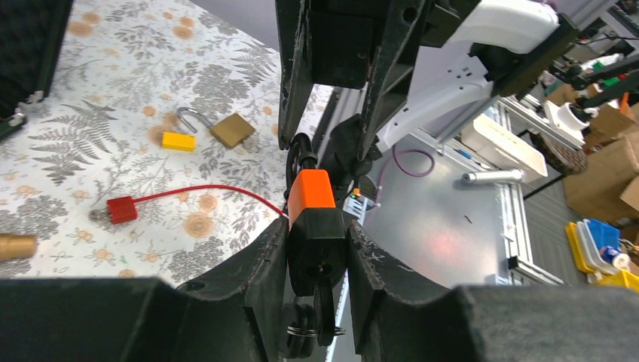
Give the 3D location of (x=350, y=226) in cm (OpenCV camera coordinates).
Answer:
(1.2, 1.7, 12.9)

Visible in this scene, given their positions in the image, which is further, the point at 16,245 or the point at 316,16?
the point at 16,245

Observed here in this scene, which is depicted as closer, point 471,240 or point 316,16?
point 316,16

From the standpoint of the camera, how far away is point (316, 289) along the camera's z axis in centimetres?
13.1

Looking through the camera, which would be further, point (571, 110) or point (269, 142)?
point (571, 110)

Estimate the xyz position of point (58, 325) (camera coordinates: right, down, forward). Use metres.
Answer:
(-0.026, 0.014, 0.031)

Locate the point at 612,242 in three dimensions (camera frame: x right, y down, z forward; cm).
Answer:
(211.0, 42.0, 232.2)

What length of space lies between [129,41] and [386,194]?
59.3cm

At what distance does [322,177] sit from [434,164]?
2.415ft

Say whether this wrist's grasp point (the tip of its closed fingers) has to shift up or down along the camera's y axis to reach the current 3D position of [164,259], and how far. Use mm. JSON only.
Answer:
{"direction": "down", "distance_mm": 85}

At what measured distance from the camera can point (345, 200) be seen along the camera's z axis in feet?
2.086

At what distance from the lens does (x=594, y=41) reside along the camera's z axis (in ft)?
2.587

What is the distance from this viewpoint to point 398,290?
0.071m

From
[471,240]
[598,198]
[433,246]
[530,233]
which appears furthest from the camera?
[598,198]

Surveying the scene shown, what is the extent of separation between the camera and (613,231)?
2373 millimetres

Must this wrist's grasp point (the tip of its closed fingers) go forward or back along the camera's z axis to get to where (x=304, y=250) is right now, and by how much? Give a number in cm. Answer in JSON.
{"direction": "back", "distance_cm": 2.7}

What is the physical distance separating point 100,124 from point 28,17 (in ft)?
0.510

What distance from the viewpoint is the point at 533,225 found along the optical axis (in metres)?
2.375

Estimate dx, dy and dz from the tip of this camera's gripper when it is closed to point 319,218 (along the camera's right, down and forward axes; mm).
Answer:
(2, -5, -22)

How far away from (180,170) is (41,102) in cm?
20.3

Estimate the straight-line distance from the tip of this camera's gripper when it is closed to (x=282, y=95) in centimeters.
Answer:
7.8

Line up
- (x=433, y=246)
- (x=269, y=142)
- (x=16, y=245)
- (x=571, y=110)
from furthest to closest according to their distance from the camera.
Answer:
1. (x=571, y=110)
2. (x=433, y=246)
3. (x=269, y=142)
4. (x=16, y=245)

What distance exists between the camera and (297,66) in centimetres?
18.2

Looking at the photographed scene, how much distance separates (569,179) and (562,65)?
2.308 meters

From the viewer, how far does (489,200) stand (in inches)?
33.17

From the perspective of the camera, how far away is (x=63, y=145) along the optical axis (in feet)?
1.536

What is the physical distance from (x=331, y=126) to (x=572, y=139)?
103.1 cm
